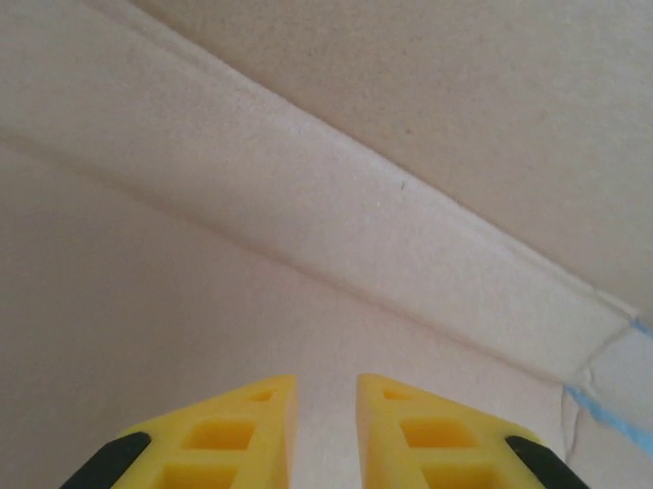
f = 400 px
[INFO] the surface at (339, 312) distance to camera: 161 mm
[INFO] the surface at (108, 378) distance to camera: 118 mm
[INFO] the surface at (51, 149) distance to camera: 127 mm
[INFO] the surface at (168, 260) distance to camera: 135 mm
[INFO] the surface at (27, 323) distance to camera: 112 mm
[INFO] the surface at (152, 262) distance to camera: 132 mm
